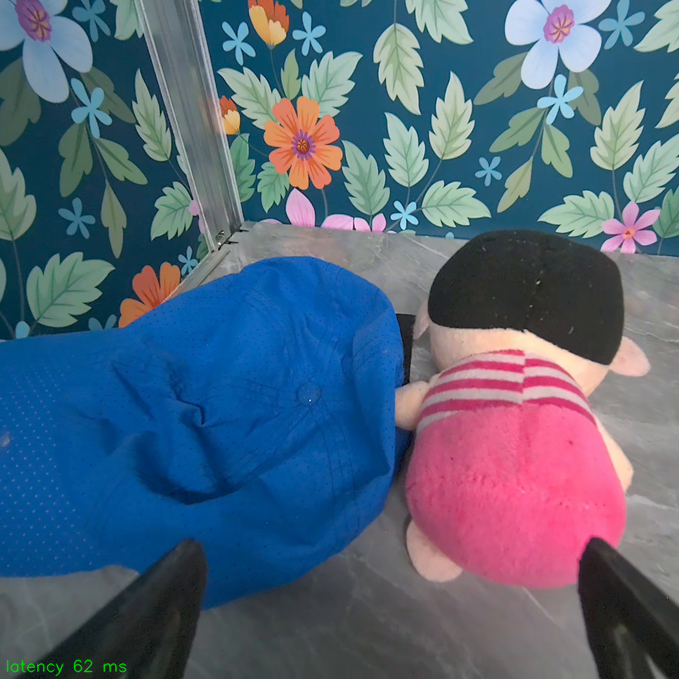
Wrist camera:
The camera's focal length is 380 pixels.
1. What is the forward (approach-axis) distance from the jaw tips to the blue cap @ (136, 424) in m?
0.106 m
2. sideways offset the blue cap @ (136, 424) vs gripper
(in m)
0.138 m left
